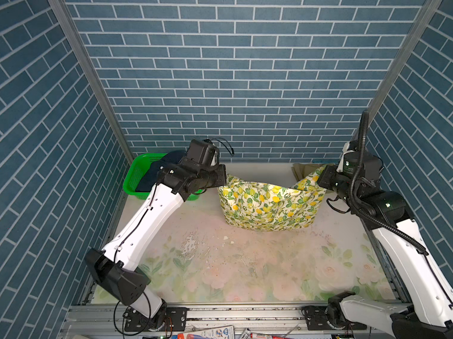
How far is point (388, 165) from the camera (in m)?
0.928
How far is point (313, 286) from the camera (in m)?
0.831
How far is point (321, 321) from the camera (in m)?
0.743
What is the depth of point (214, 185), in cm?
66.5
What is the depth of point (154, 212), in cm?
46.1
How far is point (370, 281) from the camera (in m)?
0.842
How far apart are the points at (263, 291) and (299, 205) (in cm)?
35.3
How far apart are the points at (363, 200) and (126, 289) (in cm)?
51.7
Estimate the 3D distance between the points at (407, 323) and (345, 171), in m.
0.314
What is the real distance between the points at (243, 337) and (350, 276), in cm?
47.5
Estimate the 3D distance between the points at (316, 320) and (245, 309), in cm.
24.1
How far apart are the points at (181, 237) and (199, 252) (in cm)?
10.9
